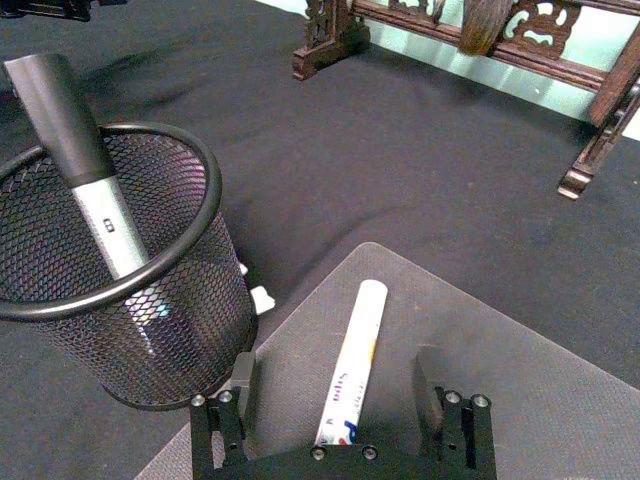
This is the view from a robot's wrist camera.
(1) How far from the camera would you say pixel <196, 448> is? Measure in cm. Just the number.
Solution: 12.1
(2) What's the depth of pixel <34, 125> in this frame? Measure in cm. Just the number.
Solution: 13.4
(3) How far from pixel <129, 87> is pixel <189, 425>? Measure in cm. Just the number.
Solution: 32.4
